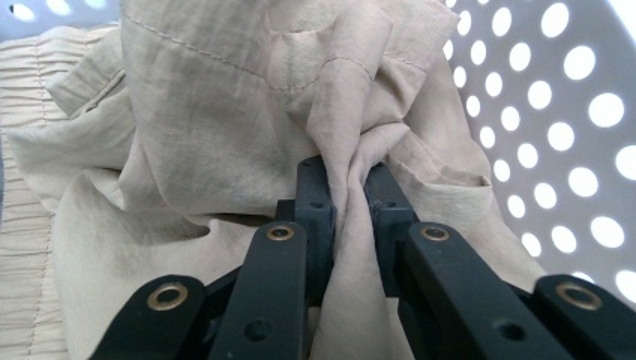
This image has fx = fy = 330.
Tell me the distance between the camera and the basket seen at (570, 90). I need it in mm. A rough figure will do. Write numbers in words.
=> Ninety-three millimetres
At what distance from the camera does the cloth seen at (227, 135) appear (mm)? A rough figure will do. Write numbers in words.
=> Ninety-seven millimetres
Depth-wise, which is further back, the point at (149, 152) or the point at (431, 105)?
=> The point at (431, 105)
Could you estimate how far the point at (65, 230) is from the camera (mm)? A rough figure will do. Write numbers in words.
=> Ninety-six millimetres
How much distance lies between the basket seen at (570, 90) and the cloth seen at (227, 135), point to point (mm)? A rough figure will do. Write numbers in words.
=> One hundred one millimetres
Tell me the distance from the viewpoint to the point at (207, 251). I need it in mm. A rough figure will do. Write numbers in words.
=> One hundred four millimetres
